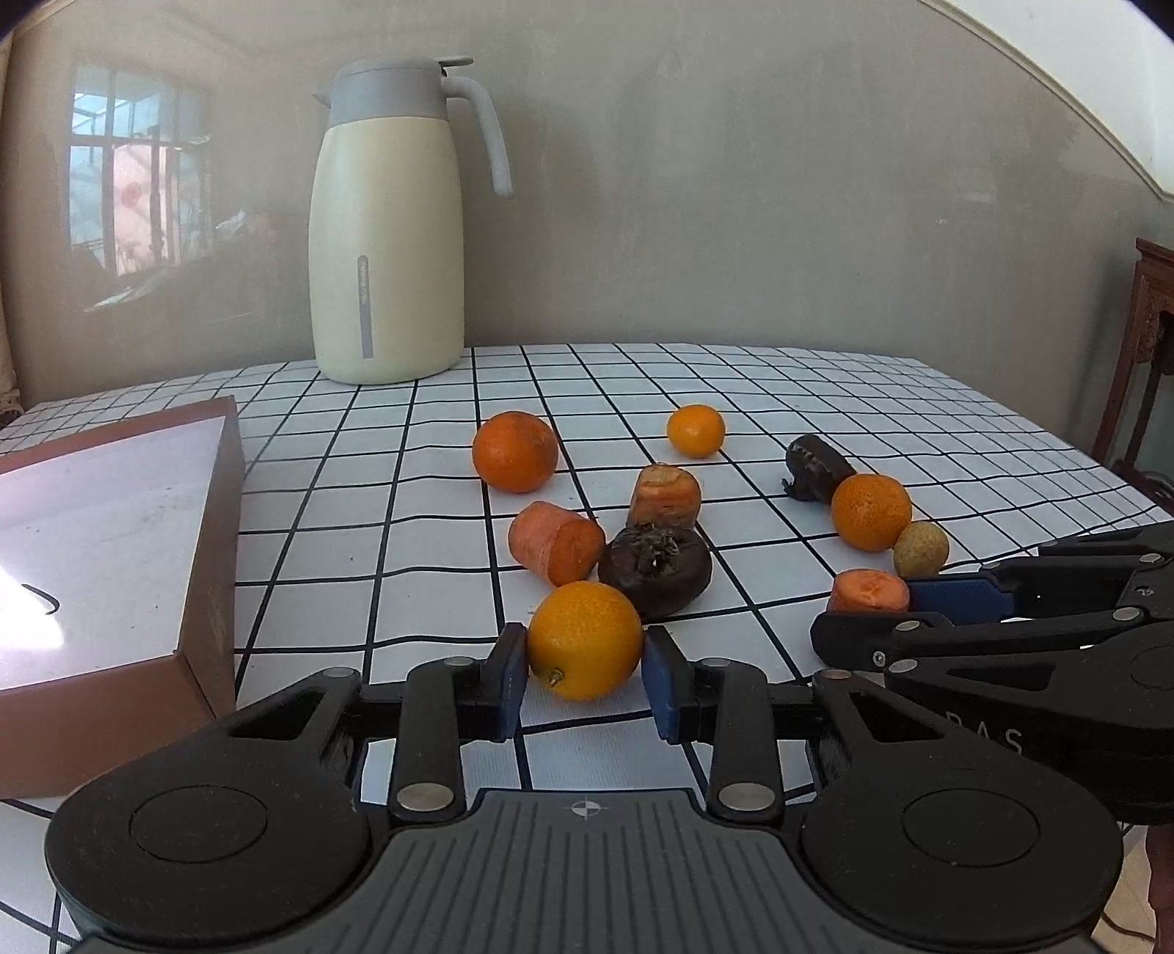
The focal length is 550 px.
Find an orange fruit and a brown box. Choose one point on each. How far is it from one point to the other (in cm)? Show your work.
Orange fruit: pixel (585, 643), depth ≈ 13.6 cm
Brown box: pixel (119, 521), depth ≈ 21.2 cm
Gap in the image plane ≈ 24.7 cm
Depth gap = 21.2 − 13.6 = 7.6 cm
Total distance = √(gap in the image plane² + depth gap²) = √(24.7² + 7.6²) = 25.8 cm
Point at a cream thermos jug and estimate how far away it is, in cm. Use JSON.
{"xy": [385, 203], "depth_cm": 33.6}
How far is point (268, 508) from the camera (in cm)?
24.2
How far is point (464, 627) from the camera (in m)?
0.183
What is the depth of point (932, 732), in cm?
6.9
